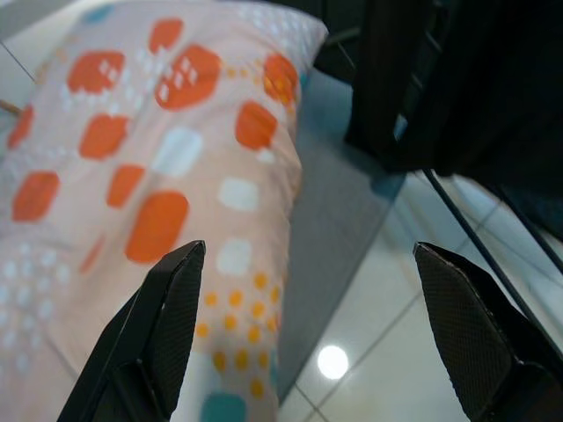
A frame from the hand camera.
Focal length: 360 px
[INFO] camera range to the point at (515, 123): 35.8 centimetres
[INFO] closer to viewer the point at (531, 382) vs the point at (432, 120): the point at (531, 382)
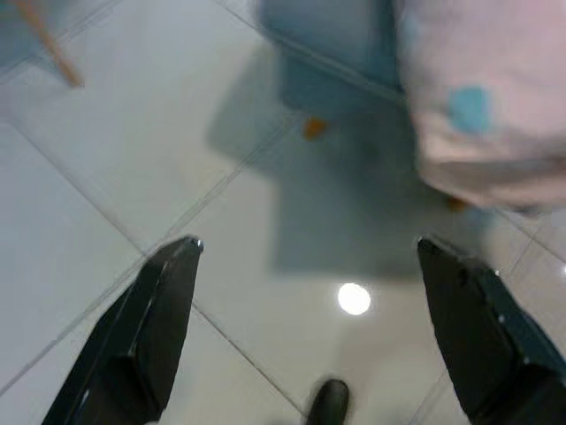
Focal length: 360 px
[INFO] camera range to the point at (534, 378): 6.4 centimetres
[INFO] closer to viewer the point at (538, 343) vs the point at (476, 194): the point at (538, 343)
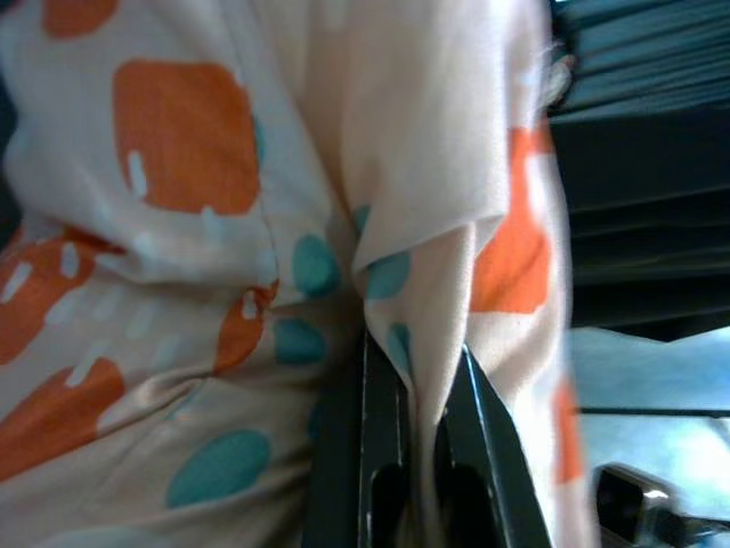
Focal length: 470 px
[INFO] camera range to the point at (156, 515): 7.4 centimetres
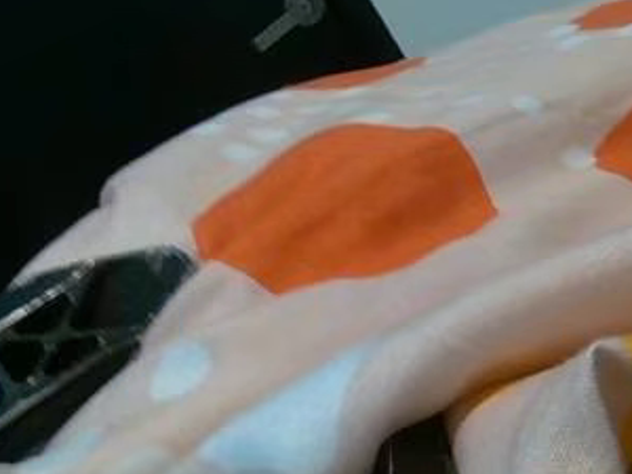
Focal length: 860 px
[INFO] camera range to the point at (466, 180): 13.4 centimetres
